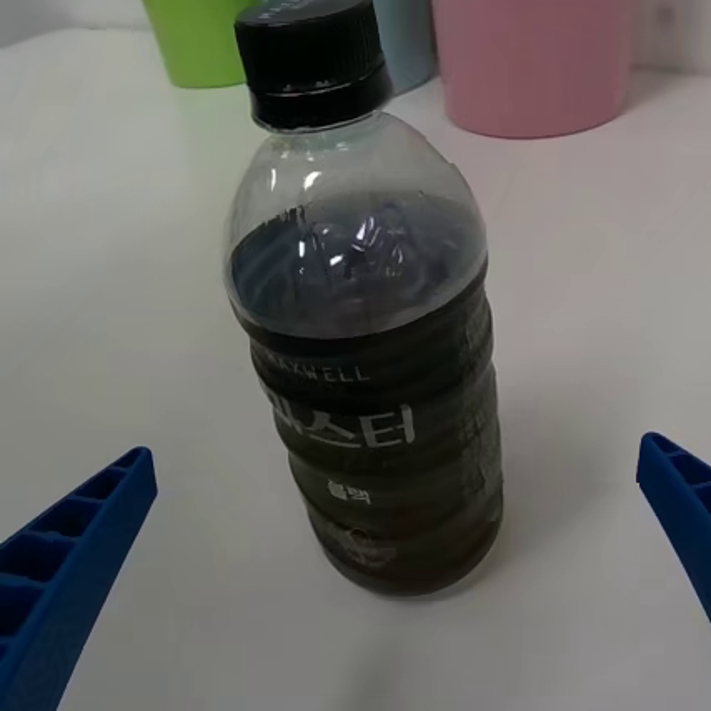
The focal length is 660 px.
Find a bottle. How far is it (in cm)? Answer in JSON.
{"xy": [357, 278], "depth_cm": 14.6}
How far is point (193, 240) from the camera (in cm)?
43.3
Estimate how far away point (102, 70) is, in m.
0.816
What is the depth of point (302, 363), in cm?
15.5
